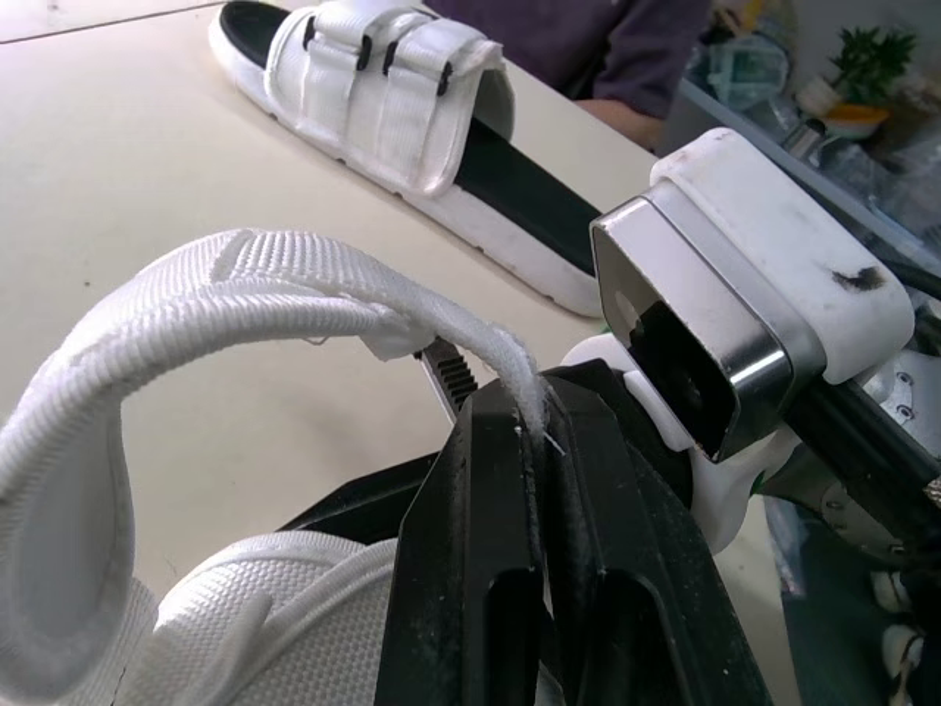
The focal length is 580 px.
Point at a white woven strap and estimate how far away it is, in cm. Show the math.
Location: (358, 69)
Endpoints: (270, 47), (469, 123)
Size in pixels = √((469 − 270)² + (123 − 47)²) = 213 px
Actual size ≈ 10.5 cm
Distance = focal length × actual size / size in pixels = 580 × 10.5 / 213 = 28.6 cm
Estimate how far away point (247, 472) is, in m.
0.18
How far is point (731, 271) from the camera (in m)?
0.09
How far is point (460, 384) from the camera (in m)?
0.13
